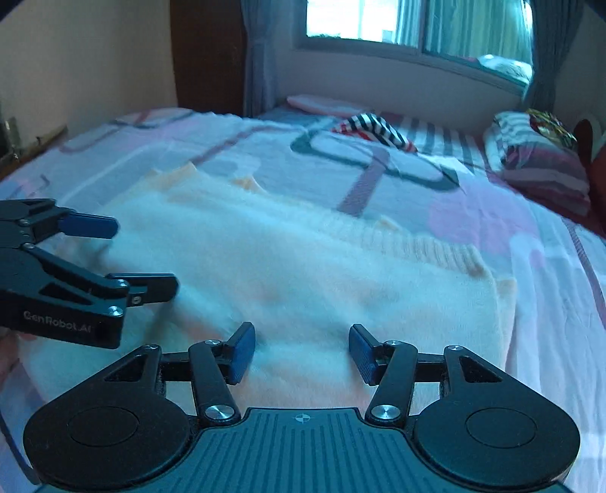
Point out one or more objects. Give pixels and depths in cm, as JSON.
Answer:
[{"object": "pink patterned bedspread", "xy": [492, 212], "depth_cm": 28.5}]

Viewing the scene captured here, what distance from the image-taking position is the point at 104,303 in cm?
11.3

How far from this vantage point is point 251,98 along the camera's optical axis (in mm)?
1802

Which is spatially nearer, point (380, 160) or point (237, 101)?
point (380, 160)

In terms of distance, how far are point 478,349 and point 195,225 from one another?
24.9cm

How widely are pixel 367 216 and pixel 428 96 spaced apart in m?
1.708

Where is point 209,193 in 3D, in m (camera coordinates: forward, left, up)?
(0.282, 0.098, 0.072)

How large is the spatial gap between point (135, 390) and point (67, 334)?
0.232ft

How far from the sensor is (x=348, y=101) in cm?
166.9

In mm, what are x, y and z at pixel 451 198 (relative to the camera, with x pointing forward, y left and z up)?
(301, -178, 76)

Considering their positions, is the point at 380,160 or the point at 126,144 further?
the point at 126,144

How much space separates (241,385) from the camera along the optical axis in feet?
0.464

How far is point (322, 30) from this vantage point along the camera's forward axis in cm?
158.7

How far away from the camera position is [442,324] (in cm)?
17.4

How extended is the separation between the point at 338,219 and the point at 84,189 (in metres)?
0.358

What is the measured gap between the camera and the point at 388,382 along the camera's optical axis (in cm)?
7.0

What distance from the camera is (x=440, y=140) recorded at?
125.8 cm

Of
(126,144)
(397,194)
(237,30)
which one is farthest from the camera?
(237,30)
